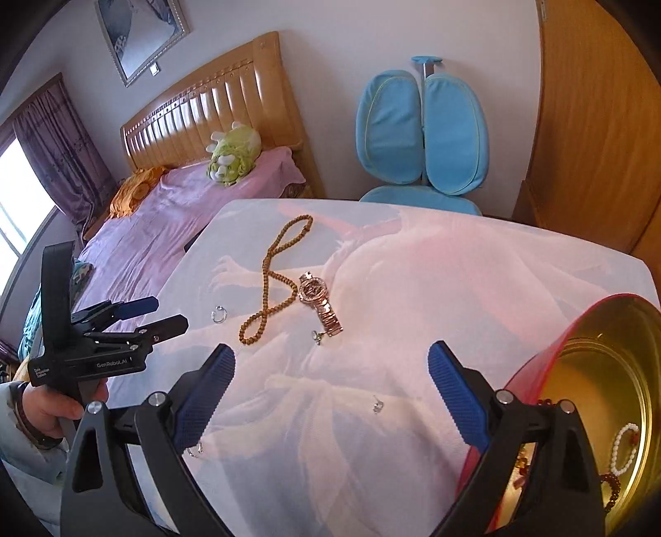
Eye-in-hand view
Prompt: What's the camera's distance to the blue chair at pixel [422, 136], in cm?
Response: Roughly 68.5 cm from the viewpoint.

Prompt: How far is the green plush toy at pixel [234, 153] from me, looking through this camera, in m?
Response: I'd estimate 0.873 m.

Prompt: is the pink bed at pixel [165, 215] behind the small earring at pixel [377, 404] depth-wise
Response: yes

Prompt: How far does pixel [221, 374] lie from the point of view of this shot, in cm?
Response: Somewhere near 9.6 cm.

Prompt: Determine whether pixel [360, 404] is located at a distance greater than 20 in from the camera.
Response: no

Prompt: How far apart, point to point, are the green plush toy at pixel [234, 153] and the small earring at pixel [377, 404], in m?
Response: approx 1.003 m

